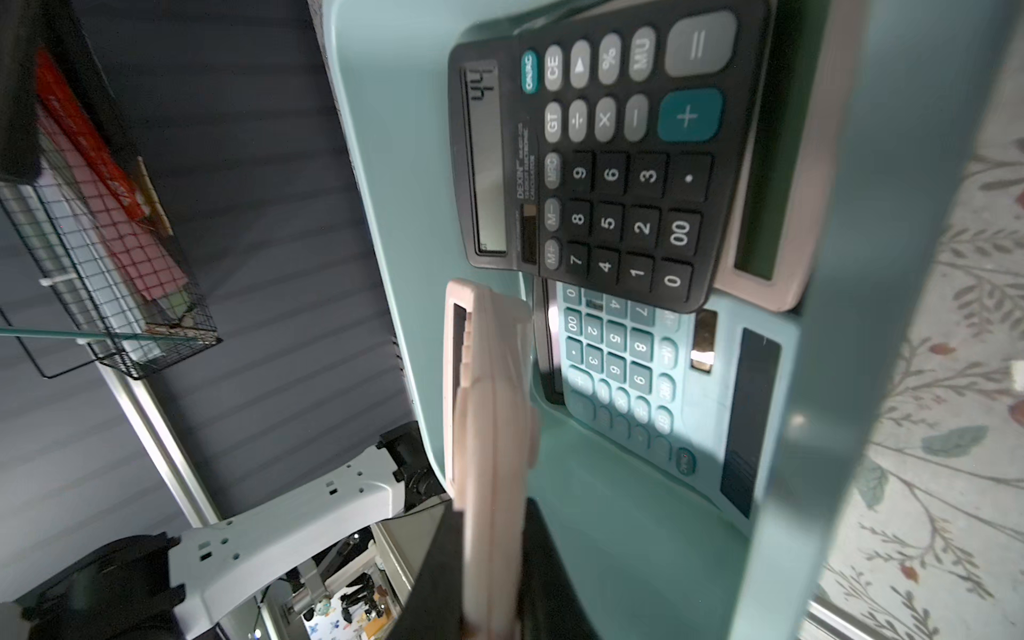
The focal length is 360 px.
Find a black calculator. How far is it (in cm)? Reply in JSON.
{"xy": [602, 103], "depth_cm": 16.0}
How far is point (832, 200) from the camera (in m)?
0.06
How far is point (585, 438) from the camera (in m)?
0.26
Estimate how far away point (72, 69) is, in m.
0.32
